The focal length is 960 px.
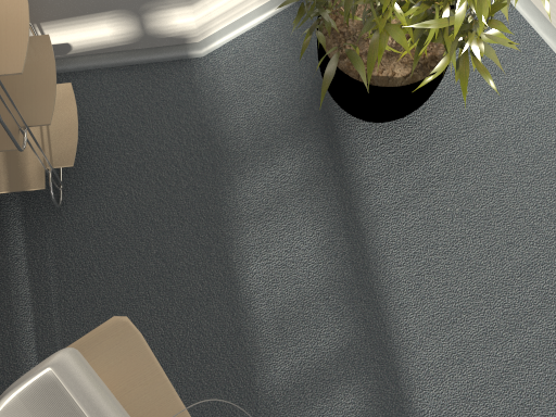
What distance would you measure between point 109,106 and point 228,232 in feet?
1.60

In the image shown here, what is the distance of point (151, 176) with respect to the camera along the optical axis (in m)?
2.50

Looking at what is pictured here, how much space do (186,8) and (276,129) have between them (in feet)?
1.30

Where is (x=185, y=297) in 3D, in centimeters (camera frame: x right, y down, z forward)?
(-23, 22, 239)

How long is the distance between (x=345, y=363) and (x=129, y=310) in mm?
544

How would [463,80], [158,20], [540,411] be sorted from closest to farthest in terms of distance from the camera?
[463,80], [540,411], [158,20]

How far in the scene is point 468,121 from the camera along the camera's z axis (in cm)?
255

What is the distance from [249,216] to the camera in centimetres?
246

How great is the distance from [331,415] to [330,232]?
17.7 inches

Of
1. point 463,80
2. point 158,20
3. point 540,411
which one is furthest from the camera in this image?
point 158,20

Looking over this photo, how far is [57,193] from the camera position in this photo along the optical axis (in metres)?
2.49

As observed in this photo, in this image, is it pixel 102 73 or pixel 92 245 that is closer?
pixel 92 245

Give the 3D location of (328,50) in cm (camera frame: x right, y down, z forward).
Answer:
(12, -37, 228)

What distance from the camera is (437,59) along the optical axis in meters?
2.27

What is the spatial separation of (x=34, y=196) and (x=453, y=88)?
1138 millimetres

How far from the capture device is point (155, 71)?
261cm

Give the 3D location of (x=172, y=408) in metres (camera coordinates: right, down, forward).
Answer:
(-0.17, 0.33, 1.58)

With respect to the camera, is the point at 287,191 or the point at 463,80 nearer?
the point at 463,80

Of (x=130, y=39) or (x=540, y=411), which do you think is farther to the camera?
(x=130, y=39)

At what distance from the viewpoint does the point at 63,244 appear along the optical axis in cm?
244

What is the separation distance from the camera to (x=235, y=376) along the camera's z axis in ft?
7.64

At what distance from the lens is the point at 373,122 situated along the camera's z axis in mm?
2485

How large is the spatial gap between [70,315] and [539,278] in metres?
1.15
